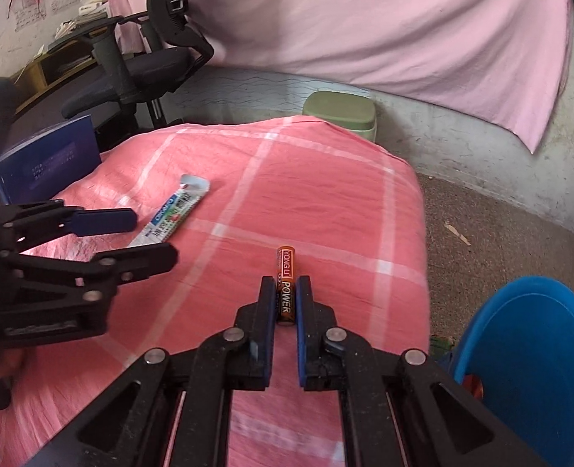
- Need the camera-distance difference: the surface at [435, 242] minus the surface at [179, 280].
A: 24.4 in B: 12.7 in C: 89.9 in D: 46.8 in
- A
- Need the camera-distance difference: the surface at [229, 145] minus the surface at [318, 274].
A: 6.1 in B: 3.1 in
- B
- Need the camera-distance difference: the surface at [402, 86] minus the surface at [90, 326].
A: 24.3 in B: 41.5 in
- A
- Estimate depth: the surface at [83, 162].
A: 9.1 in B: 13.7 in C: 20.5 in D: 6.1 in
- A
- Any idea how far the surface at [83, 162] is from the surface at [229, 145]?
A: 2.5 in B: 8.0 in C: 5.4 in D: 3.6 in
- B
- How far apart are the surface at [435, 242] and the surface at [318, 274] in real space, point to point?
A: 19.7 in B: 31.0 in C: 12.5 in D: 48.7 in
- B
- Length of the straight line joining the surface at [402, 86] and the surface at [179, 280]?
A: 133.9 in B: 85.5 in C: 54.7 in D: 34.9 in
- D
